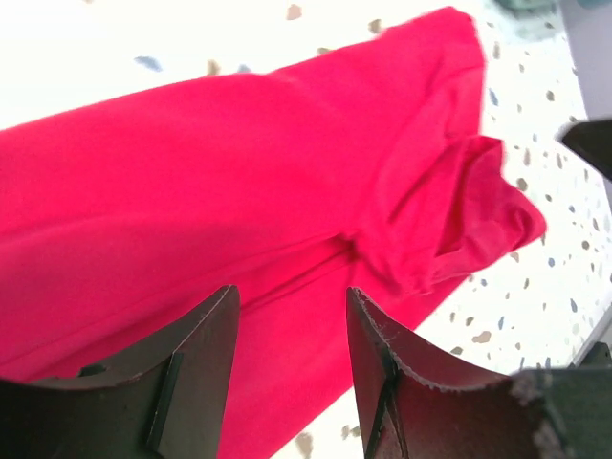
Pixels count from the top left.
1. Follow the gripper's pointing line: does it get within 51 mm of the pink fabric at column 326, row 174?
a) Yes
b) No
a
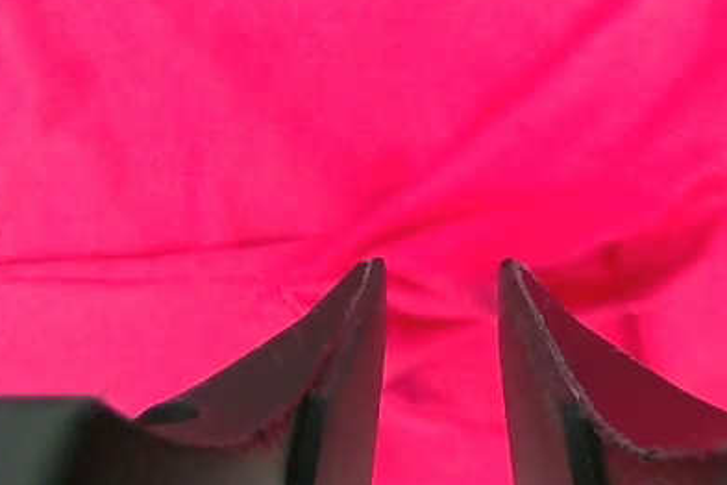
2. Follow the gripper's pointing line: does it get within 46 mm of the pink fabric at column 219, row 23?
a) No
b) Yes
a
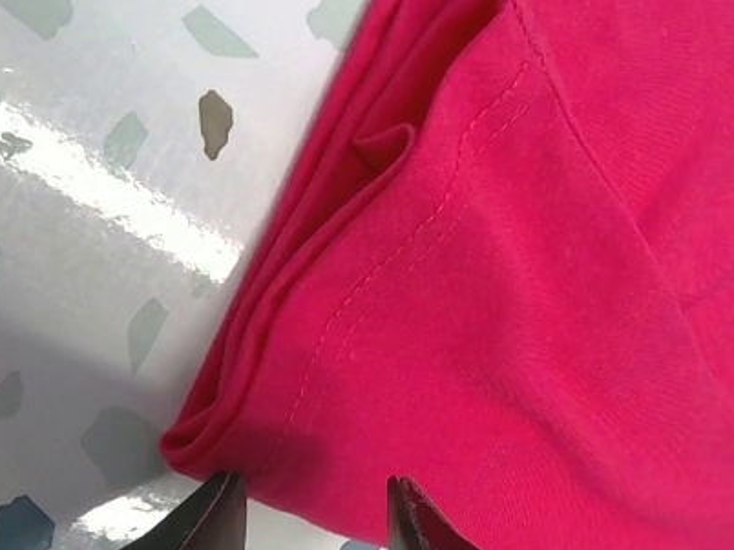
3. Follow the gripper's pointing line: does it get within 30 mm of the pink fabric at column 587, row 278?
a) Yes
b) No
b
